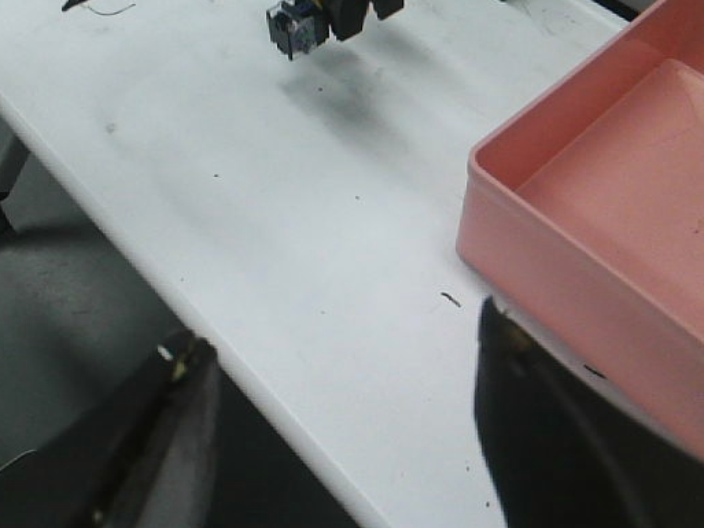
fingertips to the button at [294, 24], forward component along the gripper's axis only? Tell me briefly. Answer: 40.5 cm.
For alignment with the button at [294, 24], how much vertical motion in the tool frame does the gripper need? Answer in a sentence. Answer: Shift 1.1 cm up to line up.
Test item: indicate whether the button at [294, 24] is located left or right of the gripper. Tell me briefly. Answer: Going by the photo, left.
